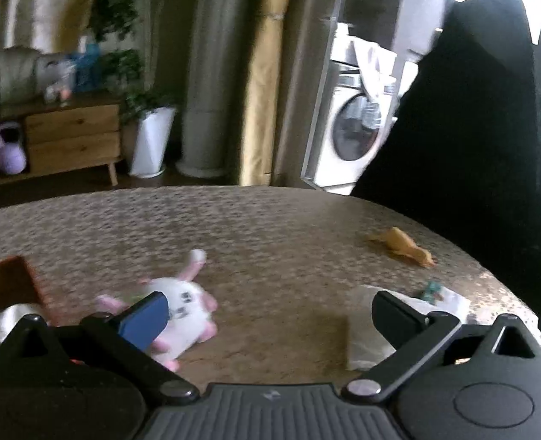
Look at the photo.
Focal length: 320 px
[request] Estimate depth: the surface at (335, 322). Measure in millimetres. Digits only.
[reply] 415
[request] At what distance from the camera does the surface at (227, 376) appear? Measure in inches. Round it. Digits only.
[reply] 13
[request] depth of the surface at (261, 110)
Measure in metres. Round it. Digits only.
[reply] 1.61
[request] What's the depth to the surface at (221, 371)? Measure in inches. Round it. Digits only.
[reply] 13
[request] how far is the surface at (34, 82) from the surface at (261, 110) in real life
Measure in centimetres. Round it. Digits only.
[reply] 131
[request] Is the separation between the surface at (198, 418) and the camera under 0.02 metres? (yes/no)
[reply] no
